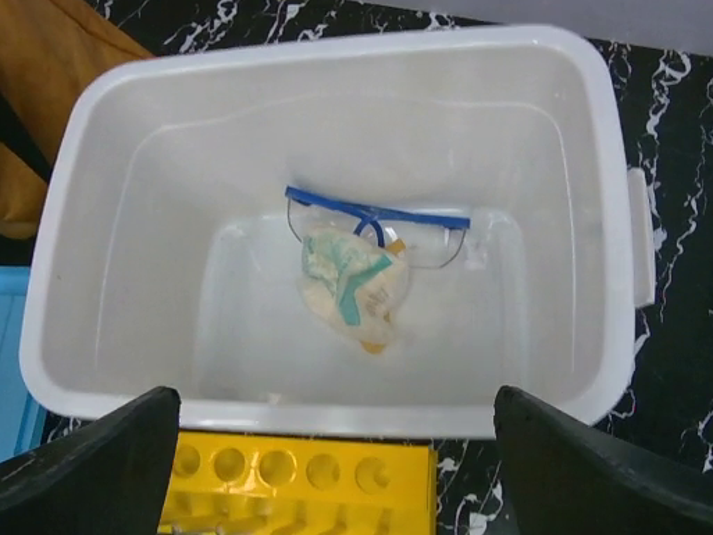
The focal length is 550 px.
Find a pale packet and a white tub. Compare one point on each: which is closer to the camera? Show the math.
Pale packet: at (350, 280), depth ≈ 41.4 cm
White tub: at (312, 49), depth ≈ 32.8 cm
Comparison: 32.8 < 41.4
Answer: white tub
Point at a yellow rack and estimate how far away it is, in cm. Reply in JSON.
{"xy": [299, 480], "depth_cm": 34.8}
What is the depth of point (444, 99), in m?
0.353
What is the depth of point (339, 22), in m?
0.557
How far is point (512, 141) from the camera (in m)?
0.378
